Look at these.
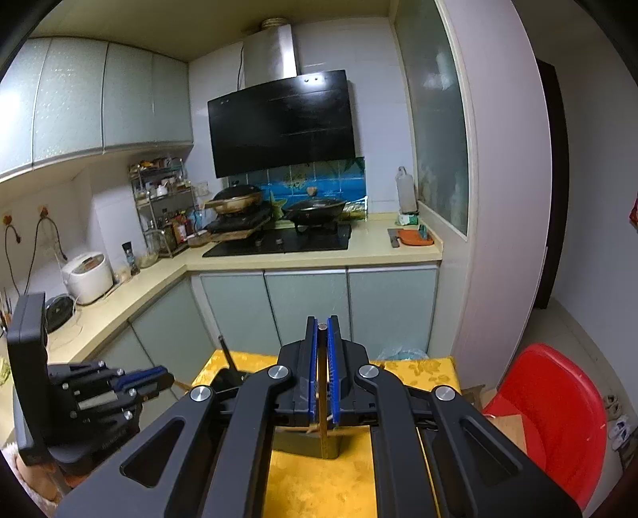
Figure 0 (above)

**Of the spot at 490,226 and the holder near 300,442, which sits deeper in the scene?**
the spot at 490,226

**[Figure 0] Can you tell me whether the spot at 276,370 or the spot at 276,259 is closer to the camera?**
the spot at 276,370

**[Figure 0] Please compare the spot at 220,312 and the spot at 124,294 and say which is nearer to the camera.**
the spot at 124,294

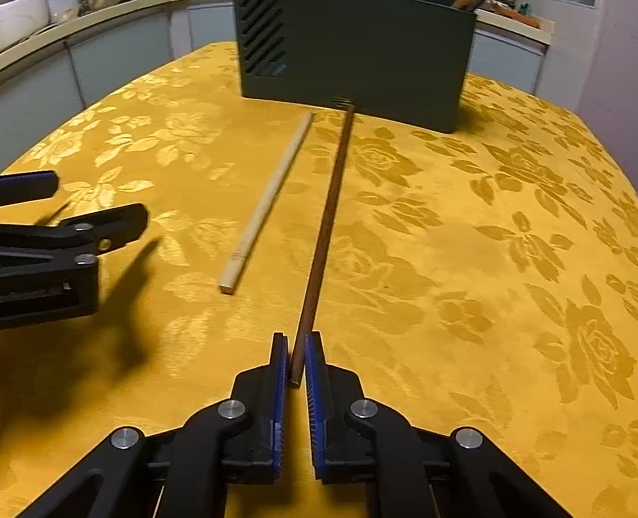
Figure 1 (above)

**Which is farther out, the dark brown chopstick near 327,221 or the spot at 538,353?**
the dark brown chopstick near 327,221

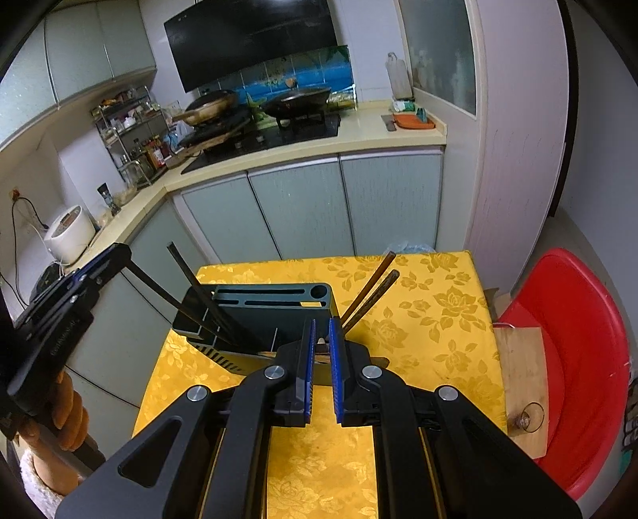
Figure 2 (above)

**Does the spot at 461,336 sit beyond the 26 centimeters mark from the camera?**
yes

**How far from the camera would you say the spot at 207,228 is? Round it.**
112 centimeters

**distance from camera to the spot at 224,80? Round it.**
101 centimeters

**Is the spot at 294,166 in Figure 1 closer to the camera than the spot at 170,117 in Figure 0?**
yes

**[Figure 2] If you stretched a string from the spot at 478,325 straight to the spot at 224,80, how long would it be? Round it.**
155 centimeters

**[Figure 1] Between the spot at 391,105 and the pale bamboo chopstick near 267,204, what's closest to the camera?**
the pale bamboo chopstick near 267,204

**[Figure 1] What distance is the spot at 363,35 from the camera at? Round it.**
23 centimeters

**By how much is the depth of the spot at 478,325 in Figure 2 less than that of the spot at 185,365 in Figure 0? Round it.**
70 centimeters

